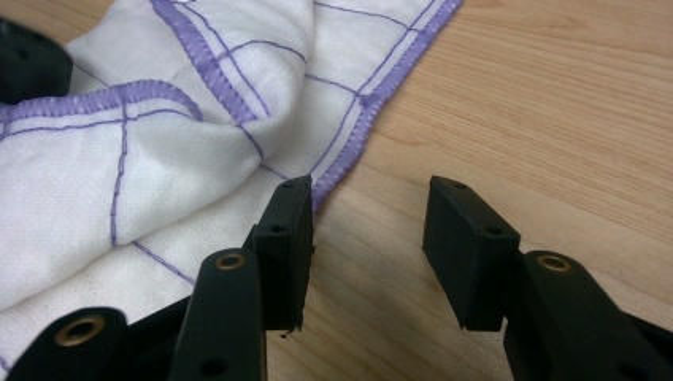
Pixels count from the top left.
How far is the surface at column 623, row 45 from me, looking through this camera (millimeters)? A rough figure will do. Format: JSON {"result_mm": 146}
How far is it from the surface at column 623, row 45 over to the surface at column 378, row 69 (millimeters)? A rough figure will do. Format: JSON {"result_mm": 105}
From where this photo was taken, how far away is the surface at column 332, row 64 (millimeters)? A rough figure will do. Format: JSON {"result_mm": 150}
